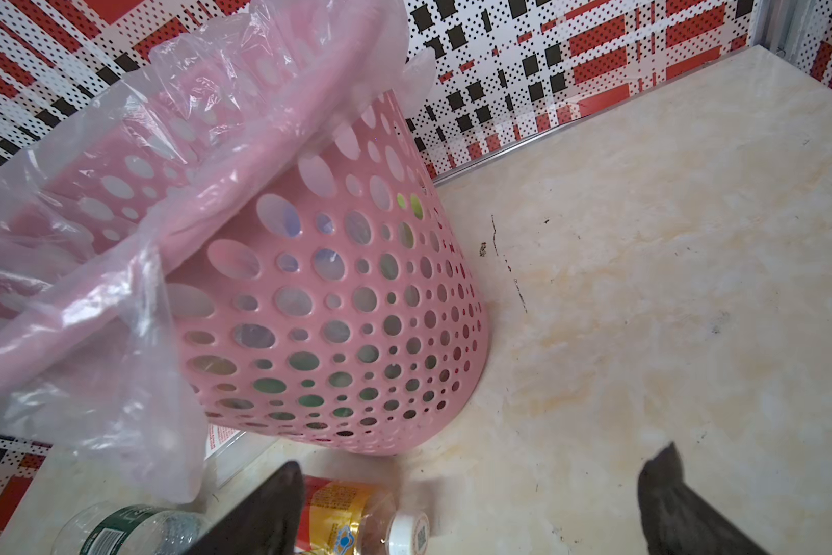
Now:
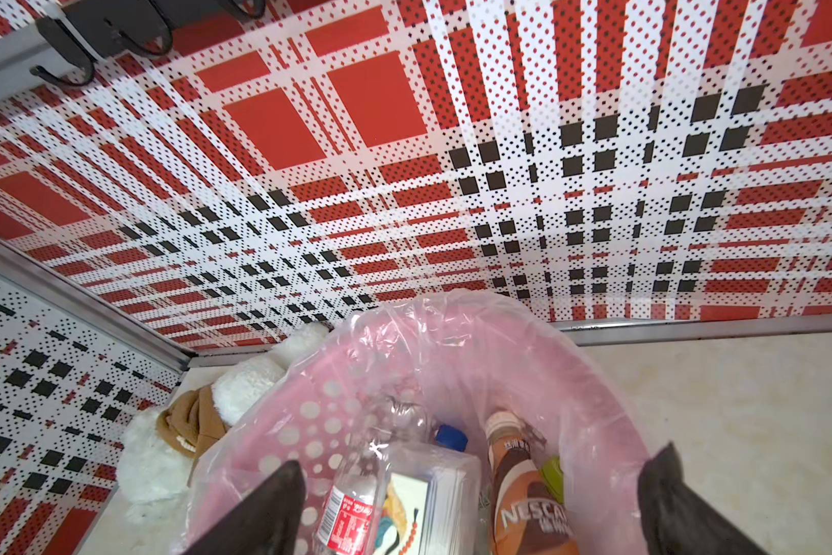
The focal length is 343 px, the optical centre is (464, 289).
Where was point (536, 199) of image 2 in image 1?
hidden
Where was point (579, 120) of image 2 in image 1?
out of view
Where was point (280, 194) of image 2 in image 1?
[127, 59]
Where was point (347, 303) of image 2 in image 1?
hidden
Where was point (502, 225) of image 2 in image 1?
hidden
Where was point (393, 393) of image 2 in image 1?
hidden
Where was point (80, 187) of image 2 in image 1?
out of view
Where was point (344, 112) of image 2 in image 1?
out of view
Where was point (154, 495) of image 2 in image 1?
hidden
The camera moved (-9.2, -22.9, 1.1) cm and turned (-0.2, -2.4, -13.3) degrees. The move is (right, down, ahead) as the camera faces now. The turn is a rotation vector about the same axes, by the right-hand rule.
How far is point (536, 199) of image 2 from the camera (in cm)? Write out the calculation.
Match in image 1: hidden, so can't triangulate
Estimated depth: about 37.7 cm
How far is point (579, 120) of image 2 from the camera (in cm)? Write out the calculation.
Match in image 1: out of view, so can't triangulate
Estimated depth: about 30.5 cm
